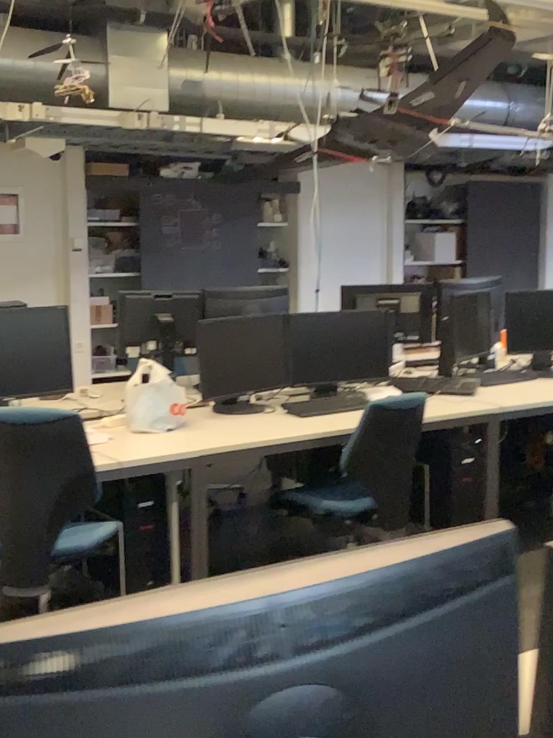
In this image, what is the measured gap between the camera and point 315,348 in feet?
16.1

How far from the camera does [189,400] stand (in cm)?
442

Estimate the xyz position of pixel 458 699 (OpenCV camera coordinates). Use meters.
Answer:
(0.18, 0.32, 1.01)

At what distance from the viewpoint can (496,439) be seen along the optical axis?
4779 mm

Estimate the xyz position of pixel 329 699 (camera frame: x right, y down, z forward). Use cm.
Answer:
(5, 30, 93)

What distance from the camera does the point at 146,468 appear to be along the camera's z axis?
375cm

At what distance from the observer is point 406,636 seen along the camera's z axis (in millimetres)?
976

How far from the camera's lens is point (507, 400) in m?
4.81

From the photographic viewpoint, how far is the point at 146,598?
2.93 feet

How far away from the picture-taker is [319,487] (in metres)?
4.28

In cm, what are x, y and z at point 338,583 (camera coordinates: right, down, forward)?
(6, 20, 95)

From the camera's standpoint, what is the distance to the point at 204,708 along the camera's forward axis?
0.88 meters
